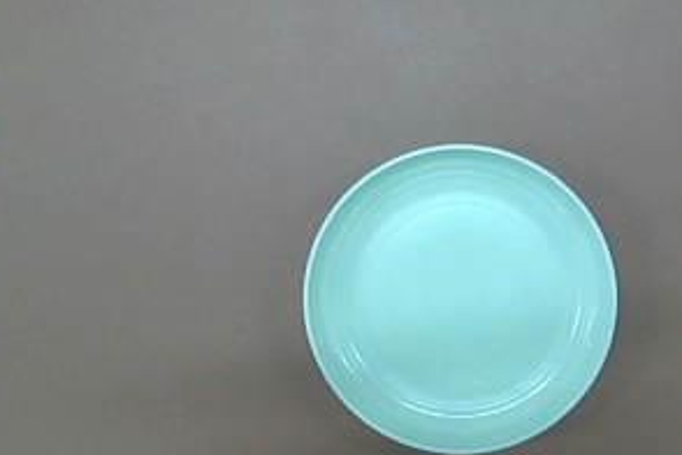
Q1. If I'm looking through this camera, how far away is the green plate? I need it in centimetres. Return JSON.
A1. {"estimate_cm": 58.9}

Q2. From this photo, how wide is the green plate? I need it in centimetres. Return JSON.
A2. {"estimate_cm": 19.6}

